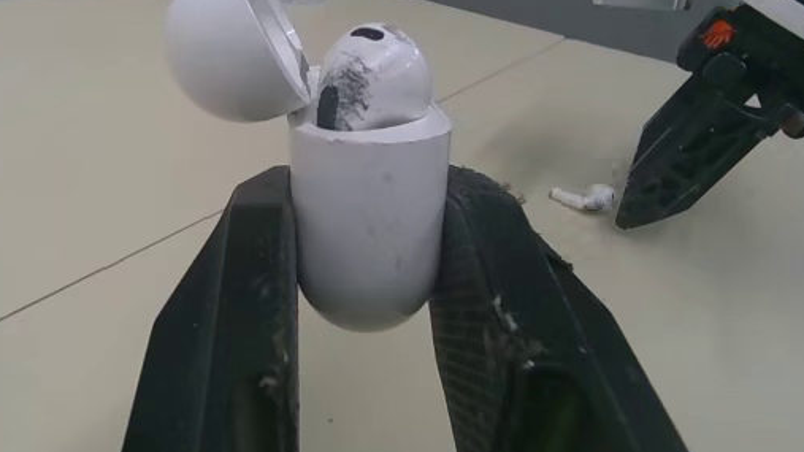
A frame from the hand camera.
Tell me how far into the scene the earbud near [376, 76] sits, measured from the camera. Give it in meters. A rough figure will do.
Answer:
The z-distance from the camera to the earbud near [376, 76] is 0.07 m.
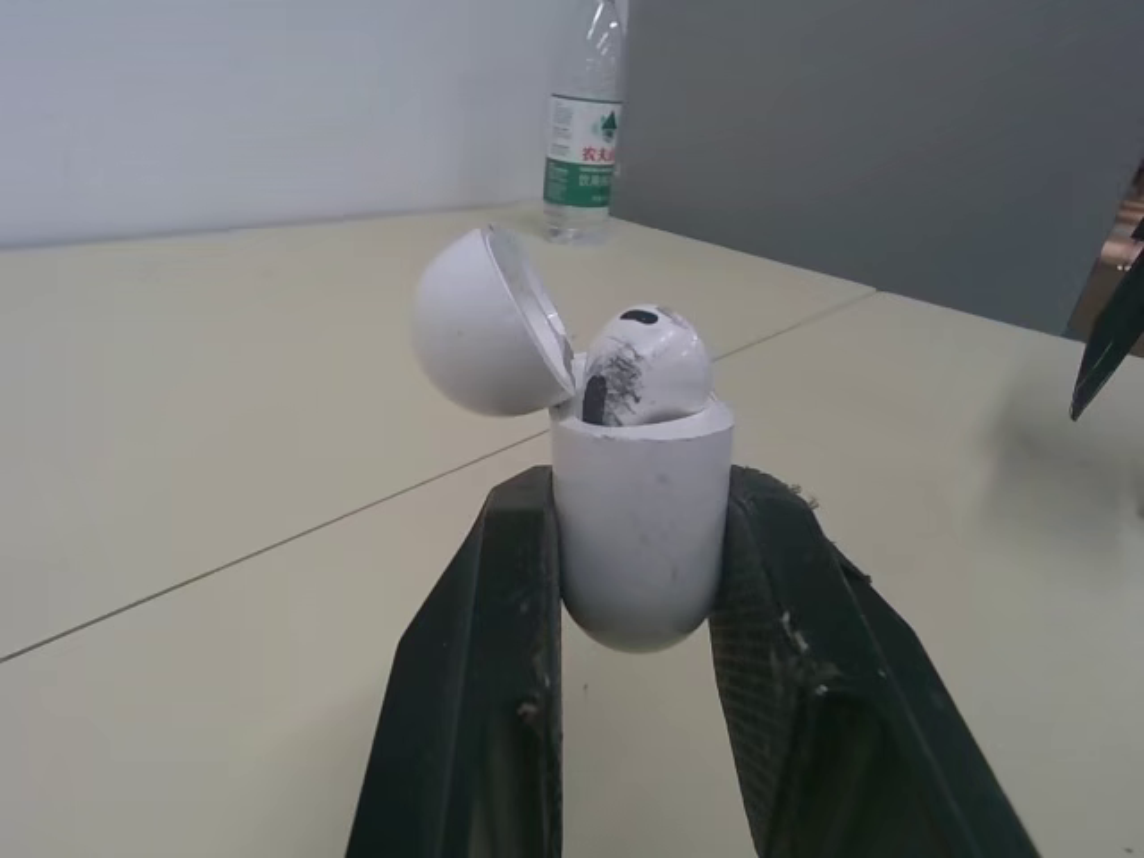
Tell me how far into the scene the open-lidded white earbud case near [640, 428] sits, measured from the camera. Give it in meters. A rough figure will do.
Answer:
The z-distance from the camera to the open-lidded white earbud case near [640, 428] is 0.07 m.
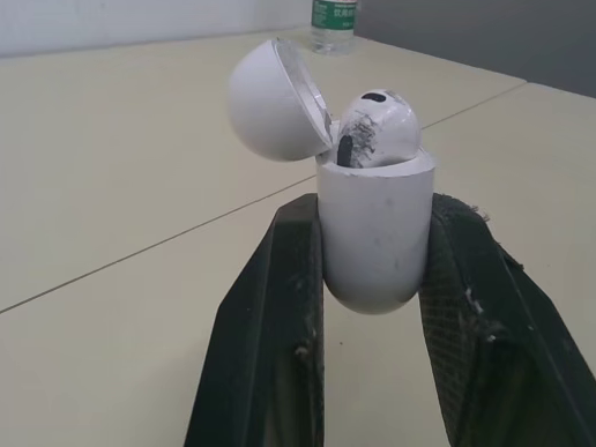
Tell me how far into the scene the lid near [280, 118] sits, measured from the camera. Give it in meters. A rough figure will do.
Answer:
The z-distance from the camera to the lid near [280, 118] is 0.07 m.
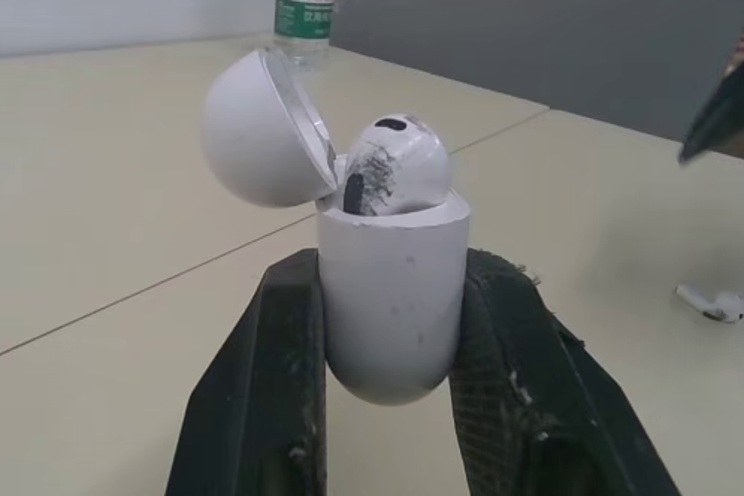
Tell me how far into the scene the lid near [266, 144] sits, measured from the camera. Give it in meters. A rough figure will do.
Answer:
The z-distance from the camera to the lid near [266, 144] is 0.07 m.
